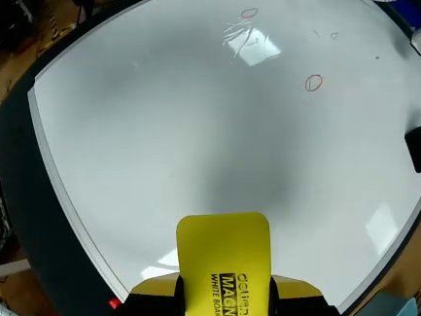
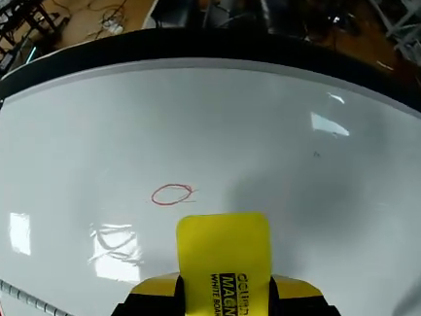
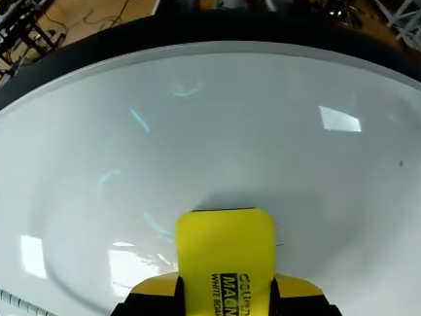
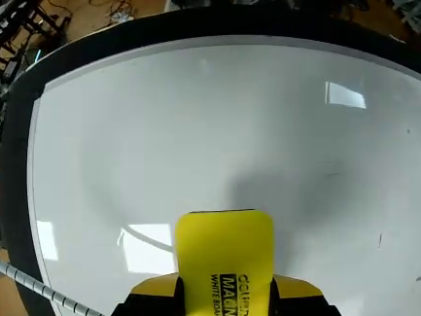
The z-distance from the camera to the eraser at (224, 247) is 91mm.
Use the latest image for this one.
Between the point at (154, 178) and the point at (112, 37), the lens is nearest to the point at (154, 178).
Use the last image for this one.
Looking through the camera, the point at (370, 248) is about 162mm away.
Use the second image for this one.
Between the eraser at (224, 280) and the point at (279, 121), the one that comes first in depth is the eraser at (224, 280).
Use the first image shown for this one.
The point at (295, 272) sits 187mm from the camera.
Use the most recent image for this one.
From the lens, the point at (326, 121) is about 186mm away.
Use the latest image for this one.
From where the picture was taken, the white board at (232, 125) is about 192mm away.
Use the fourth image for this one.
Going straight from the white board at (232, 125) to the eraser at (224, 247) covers 126mm.
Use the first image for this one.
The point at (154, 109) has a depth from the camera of 229mm.
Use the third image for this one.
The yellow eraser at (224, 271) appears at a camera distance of 87mm.
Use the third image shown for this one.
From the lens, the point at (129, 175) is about 132mm away.
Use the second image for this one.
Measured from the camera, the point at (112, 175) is 193mm away.
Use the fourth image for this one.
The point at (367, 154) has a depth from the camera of 177mm.
